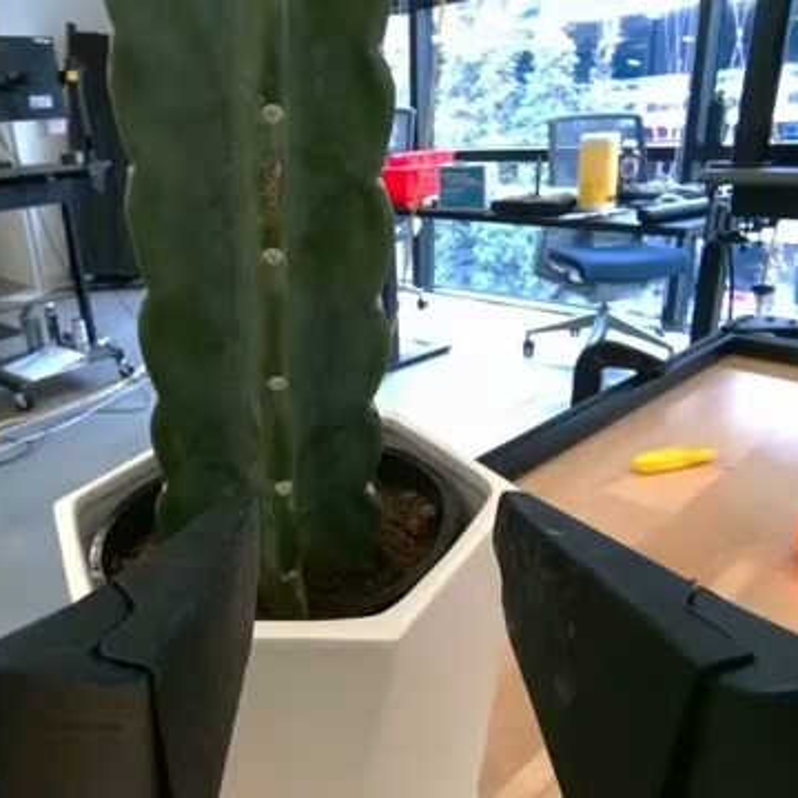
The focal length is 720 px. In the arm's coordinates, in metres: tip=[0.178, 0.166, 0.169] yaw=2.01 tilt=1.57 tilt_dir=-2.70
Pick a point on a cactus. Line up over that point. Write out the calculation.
Cactus: at (249, 78)
Where the gripper would land: below the picture
Error right in the picture: about -0.022 m
Error up in the picture: about 0.076 m
Picture right, in the arm's axes = (cos(yaw), sin(yaw)) = (cos(2.01), sin(2.01)) = (-0.425, 0.905)
Picture up, in the arm's axes = (-sin(yaw), cos(yaw)) = (-0.905, -0.425)
Move = error right * picture right + error up * picture up = -0.022 * (-0.425, 0.905) + 0.076 * (-0.905, -0.425) = (-0.059, -0.052) m
Target = tip + move = (0.178, 0.166) + (-0.059, -0.052) = (0.119, 0.114) m
Distance to move = sqrt((-0.059)^2 + (-0.052)^2) = 0.079 m
Lined up before moving (within 0.02 m)? 0.079 >= 0.02, so no
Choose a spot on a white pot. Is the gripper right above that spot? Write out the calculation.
White pot: at (366, 694)
Where the gripper would land: below the picture
Error right in the picture: about -0.002 m
Error up in the picture: about 0.036 m
Picture right, in the arm's axes = (cos(yaw), sin(yaw)) = (cos(2.01), sin(2.01)) = (-0.425, 0.905)
Picture up, in the arm's axes = (-sin(yaw), cos(yaw)) = (-0.905, -0.425)
Move = error right * picture right + error up * picture up = -0.002 * (-0.425, 0.905) + 0.036 * (-0.905, -0.425) = (-0.032, -0.017) m
Target = tip + move = (0.178, 0.166) + (-0.032, -0.017) = (0.146, 0.149) m
Distance to move = sqrt((-0.032)^2 + (-0.017)^2) = 0.036 m
Lined up (within 0.02 m)? 0.036 >= 0.02, so no
